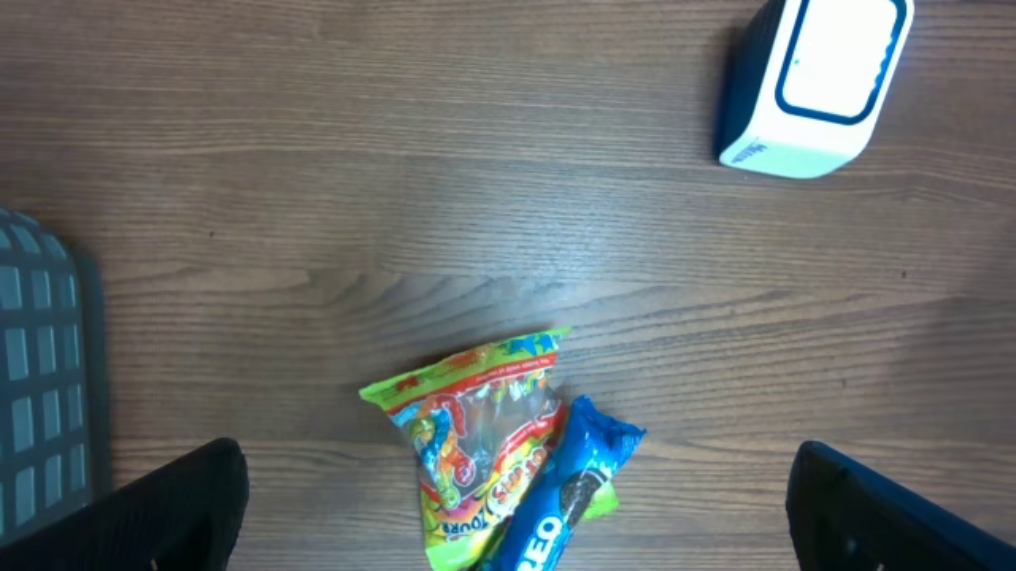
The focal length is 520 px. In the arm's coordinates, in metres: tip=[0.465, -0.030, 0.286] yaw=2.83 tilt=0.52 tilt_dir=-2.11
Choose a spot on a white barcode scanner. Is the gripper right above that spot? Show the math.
White barcode scanner: at (819, 48)
Where the gripper would land: (460, 356)
Gap right in the picture ≈ 0.233 m
Gap up in the picture ≈ 0.206 m
Picture right, in the arm's axes = (cos(yaw), sin(yaw)) = (cos(2.83), sin(2.83)) = (-0.952, 0.307)
Picture up, in the arm's axes = (-sin(yaw), cos(yaw)) = (-0.307, -0.952)
Move = gap right × picture right + gap up × picture up = 0.233 × (-0.952, 0.307) + 0.206 × (-0.307, -0.952) = (-0.285, -0.125) m
Target = tip + move = (0.465, -0.030) + (-0.285, -0.125) = (0.180, -0.155) m
Length of the move = √((-0.285)² + (-0.125)²) = 0.311 m
Lined up (within 0.02 m)? 0.311 ≥ 0.02, so no
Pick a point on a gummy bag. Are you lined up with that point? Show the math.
Gummy bag: at (473, 406)
Where the gripper would land: (460, 356)
Gap right in the picture ≈ 0.008 m
Gap up in the picture ≈ -0.032 m
Picture right, in the arm's axes = (cos(yaw), sin(yaw)) = (cos(2.83), sin(2.83)) = (-0.952, 0.307)
Picture up, in the arm's axes = (-sin(yaw), cos(yaw)) = (-0.307, -0.952)
Move = gap right × picture right + gap up × picture up = 0.008 × (-0.952, 0.307) + (-0.032) × (-0.307, -0.952) = (0.002, 0.033) m
Target = tip + move = (0.465, -0.030) + (0.002, 0.033) = (0.467, 0.003) m
Length of the move = √(0.002² + 0.033²) = 0.033 m
Lined up (within 0.02 m)? 0.033 ≥ 0.02, so no
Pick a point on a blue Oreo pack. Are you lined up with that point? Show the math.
Blue Oreo pack: at (597, 444)
Where the gripper would land: (460, 356)
Gap right in the picture ≈ 0.090 m
Gap up in the picture ≈ -0.058 m
Picture right, in the arm's axes = (cos(yaw), sin(yaw)) = (cos(2.83), sin(2.83)) = (-0.952, 0.307)
Picture up, in the arm's axes = (-sin(yaw), cos(yaw)) = (-0.307, -0.952)
Move = gap right × picture right + gap up × picture up = 0.090 × (-0.952, 0.307) + (-0.058) × (-0.307, -0.952) = (-0.068, 0.083) m
Target = tip + move = (0.465, -0.030) + (-0.068, 0.083) = (0.397, 0.053) m
Length of the move = √((-0.068)² + 0.083²) = 0.107 m
Lined up (within 0.02 m)? 0.107 ≥ 0.02, so no
